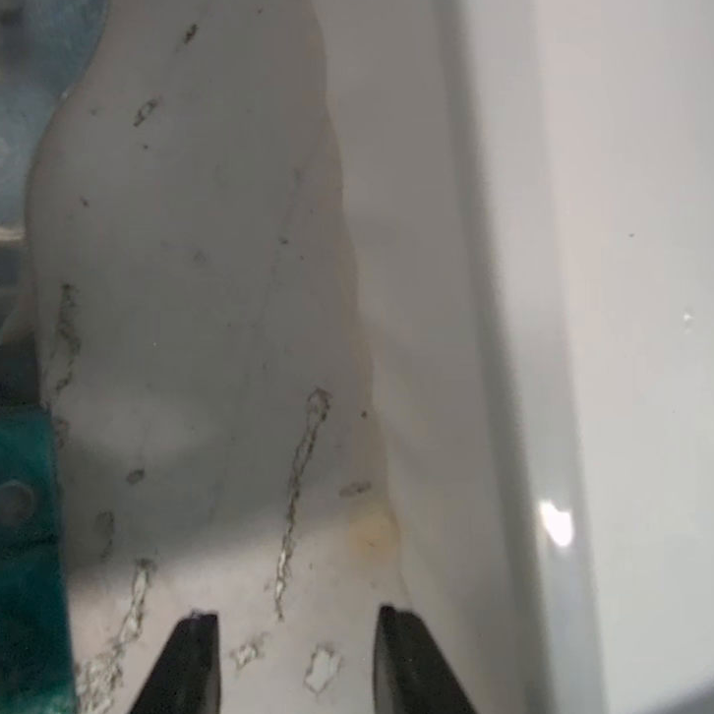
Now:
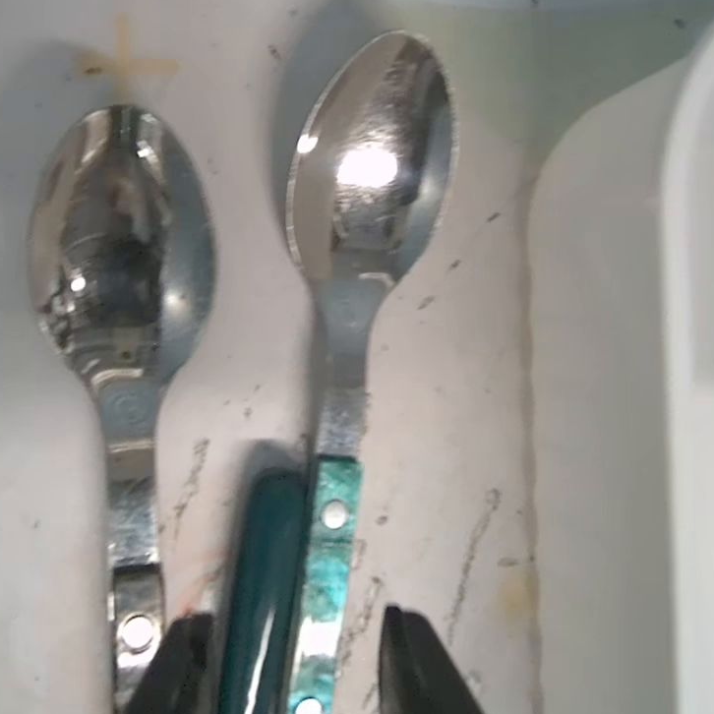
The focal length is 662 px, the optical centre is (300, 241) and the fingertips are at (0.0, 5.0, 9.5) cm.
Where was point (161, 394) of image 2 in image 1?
out of view
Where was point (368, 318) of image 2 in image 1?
[13, 159]
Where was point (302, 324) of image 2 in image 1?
out of view
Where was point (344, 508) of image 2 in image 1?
[31, 491]
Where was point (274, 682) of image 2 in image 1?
out of view
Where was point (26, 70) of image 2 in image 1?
out of view
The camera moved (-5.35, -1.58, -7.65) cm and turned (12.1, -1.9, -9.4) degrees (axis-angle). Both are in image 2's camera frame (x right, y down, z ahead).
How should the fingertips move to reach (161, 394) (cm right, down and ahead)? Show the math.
Same point in image 1: out of view, so can't triangulate
Depth ≈ 15.8 cm
Right of the camera ≈ -3.3 cm
Down from the camera ≈ 3.4 cm
From the fingertips = (right, down, depth) - fingertips = (-3.3, 3.4, 15.8) - (0.0, 5.0, 9.5) = (-3.3, -1.6, 6.3) cm
If I closed now, would that point be between the fingertips? no
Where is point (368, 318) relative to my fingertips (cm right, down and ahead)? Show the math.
Same point in image 1: (13, 159)
Lens distortion: small
With the camera's turn undone = (13, 159) rotated by (-12.1, 1.9, 9.4) degrees = (47, 256)
Parallax in x = 47 - 368 = -321 px
Pixels from centre = 47 - 300 = -253 px
Depth = (focal length × move right - pixels from centre × move ahead) / parallax = (662 × (-5.35) - (-253) × (-7.65)) / (-321) = (-3541.7 - 1935.45) / (-321) = -5477.15 / (-321) = 17.1 cm
Right of the camera ≈ 1.8 cm
Down from the camera ≈ 1.8 cm
From the fingertips = (right, down, depth) - fingertips = (1.8, 1.8, 17.1) - (0.0, 5.0, 9.5) = (1.8, -3.2, 7.6) cm
If I closed now, would that point be between the fingertips? no
